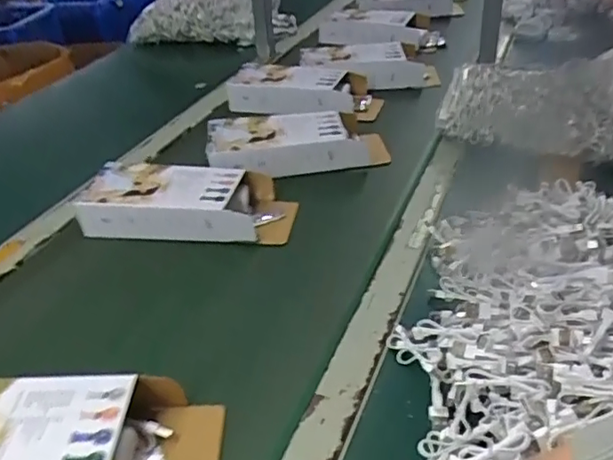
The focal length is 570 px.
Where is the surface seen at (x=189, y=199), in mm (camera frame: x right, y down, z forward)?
(-137, -36, 665)

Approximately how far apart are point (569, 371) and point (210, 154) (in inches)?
21.02

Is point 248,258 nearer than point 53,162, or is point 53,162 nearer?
point 248,258

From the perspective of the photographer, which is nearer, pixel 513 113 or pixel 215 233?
pixel 215 233

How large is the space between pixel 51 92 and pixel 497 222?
4.704 feet

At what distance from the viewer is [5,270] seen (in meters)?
0.66

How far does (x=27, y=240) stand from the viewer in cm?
71.1

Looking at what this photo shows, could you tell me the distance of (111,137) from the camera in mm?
1621

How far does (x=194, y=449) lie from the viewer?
1.484 feet

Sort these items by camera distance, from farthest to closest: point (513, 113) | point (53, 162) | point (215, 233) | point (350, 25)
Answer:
point (53, 162)
point (350, 25)
point (513, 113)
point (215, 233)

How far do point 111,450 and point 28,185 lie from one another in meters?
1.60

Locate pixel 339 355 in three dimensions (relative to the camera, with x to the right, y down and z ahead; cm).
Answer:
(3.0, 11.4, 51.4)

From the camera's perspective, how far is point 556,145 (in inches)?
29.17

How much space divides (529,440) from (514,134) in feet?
1.58

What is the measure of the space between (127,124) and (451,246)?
47.67 inches

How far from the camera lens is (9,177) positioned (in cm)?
179.0

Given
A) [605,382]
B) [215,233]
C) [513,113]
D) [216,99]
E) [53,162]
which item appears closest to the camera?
[605,382]

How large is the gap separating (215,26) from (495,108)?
73.6 centimetres

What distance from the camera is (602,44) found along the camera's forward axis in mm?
1105

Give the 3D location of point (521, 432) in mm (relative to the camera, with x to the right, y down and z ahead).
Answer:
(141, 133, 373)

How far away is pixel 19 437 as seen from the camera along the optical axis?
417 mm

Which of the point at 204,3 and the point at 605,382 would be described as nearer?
the point at 605,382

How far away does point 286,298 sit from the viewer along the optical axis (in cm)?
72.0
